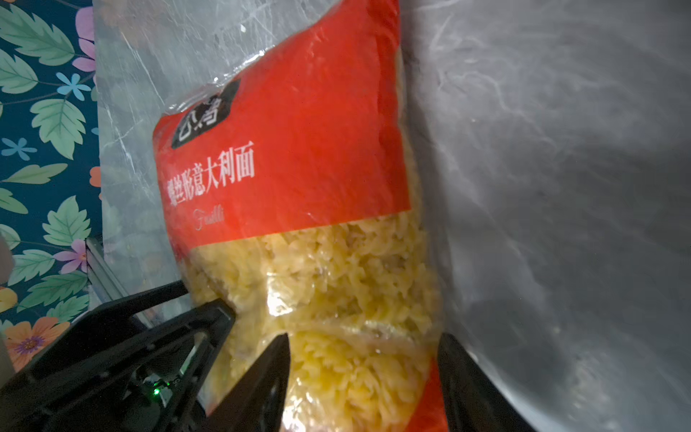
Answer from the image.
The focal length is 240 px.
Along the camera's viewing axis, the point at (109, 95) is 287 millimeters out.
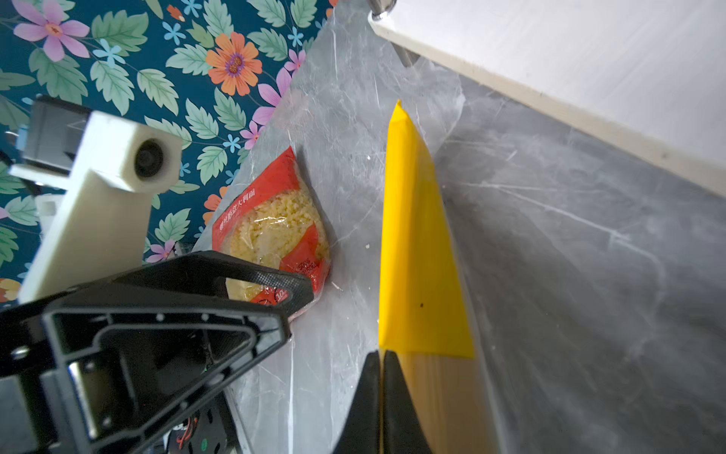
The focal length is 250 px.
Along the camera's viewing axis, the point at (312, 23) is 557 millimeters out.
